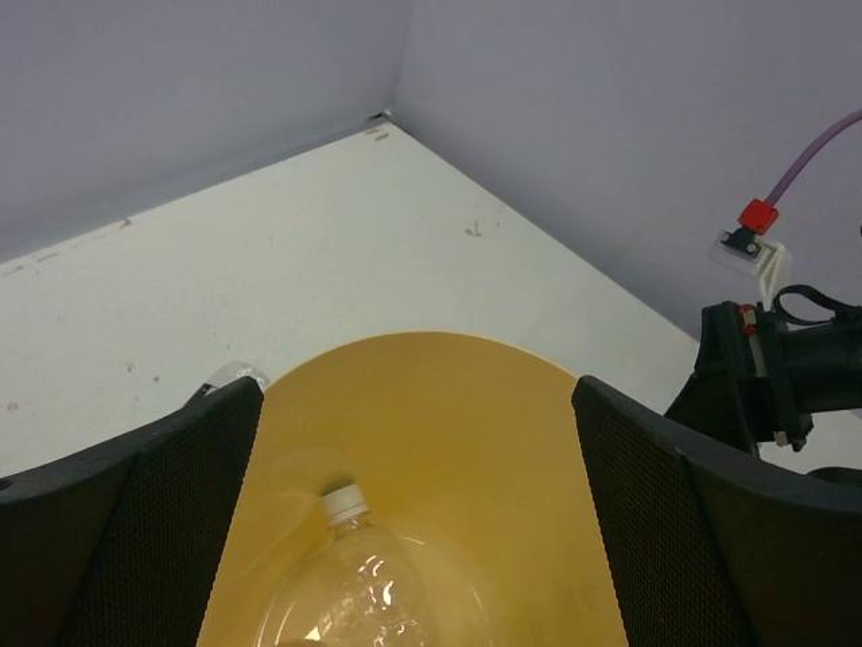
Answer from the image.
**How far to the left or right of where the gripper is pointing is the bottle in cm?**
4.6 centimetres left

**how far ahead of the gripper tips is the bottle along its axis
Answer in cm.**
1.7 centimetres

